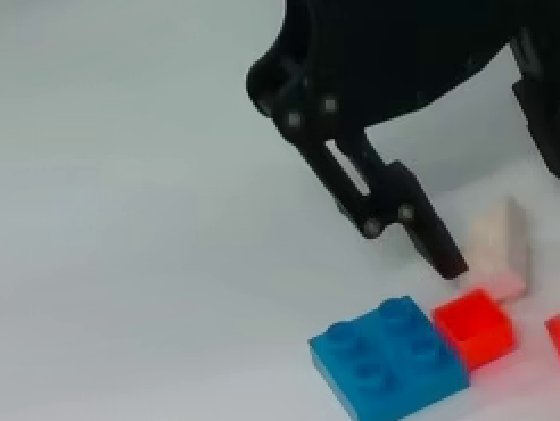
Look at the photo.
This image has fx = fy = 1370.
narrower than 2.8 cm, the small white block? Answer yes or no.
Yes.
